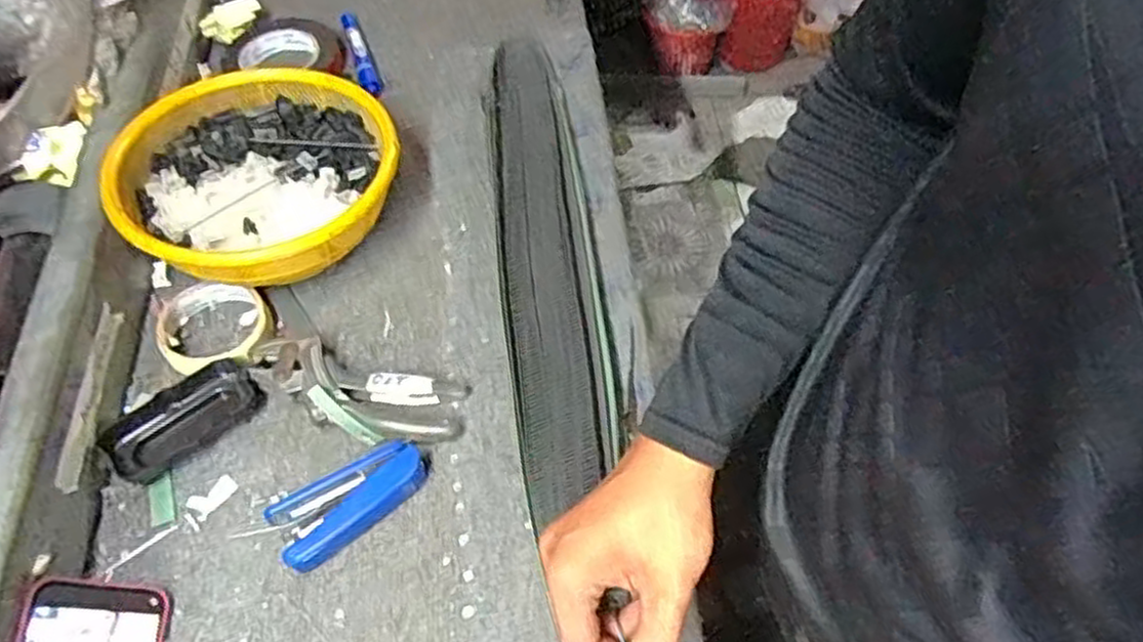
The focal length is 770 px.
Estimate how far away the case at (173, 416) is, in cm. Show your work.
Edges: (110, 465), (253, 377)
Real size ~ 12.7 cm
Size in pixels = sqrt((253 - 110)**2 + (465 - 377)**2) = 168 px
Distance from the camera = focal length * real size / size in pixels = 770 * 12.7 / 168 = 58.2 cm
